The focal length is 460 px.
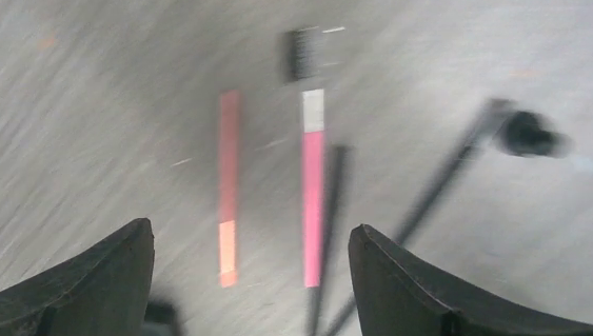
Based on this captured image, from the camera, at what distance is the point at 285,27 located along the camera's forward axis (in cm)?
21.7

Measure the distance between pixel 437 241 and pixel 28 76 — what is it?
22.9 cm

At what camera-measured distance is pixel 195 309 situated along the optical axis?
256mm

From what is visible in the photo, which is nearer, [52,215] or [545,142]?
[545,142]

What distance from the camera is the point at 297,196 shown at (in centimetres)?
23.7

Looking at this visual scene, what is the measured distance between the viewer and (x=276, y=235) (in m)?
0.24

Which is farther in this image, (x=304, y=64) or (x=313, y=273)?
(x=313, y=273)

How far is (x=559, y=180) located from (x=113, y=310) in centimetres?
21.5

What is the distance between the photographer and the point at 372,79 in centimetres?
22.2

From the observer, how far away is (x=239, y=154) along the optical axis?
0.23m

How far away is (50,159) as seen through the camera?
237 millimetres

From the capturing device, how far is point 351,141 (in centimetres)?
22.9

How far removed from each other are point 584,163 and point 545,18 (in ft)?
0.23

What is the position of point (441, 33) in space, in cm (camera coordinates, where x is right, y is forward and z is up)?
(6.6, 21.6, 6.2)

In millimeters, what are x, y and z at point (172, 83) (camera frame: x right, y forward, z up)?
(-63, 226, 42)

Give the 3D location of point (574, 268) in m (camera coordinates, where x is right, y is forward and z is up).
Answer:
(0.141, 0.241, -0.051)

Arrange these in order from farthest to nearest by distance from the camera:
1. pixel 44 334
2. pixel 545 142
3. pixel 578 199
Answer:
pixel 578 199, pixel 545 142, pixel 44 334

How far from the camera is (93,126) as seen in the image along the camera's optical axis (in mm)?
232

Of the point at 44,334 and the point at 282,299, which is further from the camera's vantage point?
the point at 282,299

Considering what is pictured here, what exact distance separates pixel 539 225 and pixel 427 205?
0.186 feet

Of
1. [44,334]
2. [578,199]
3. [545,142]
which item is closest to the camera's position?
[44,334]

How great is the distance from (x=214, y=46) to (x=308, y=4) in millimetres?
49

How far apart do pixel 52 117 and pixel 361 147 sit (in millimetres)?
162
